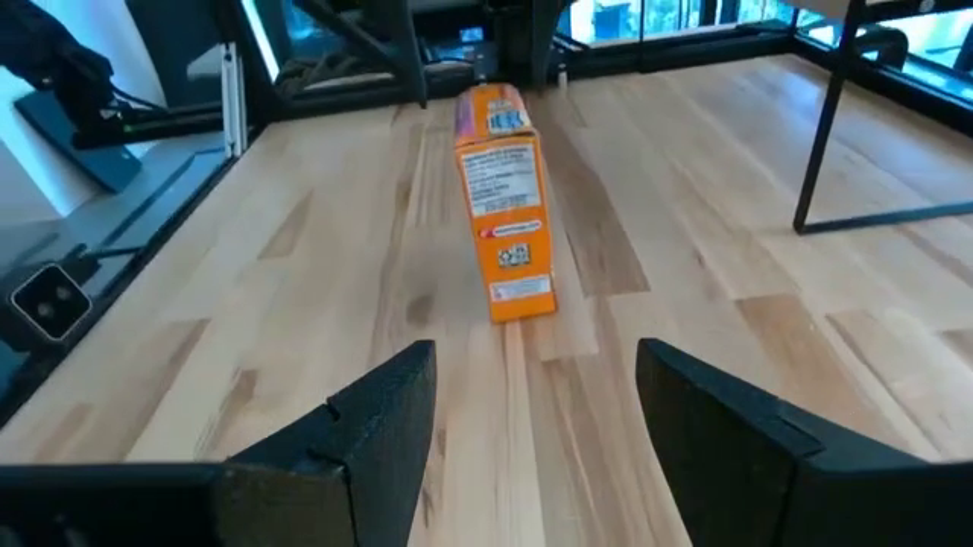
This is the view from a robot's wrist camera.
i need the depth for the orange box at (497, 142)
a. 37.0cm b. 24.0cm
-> b. 24.0cm
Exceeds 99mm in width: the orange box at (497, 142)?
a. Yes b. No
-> b. No
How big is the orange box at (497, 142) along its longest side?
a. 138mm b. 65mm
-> a. 138mm
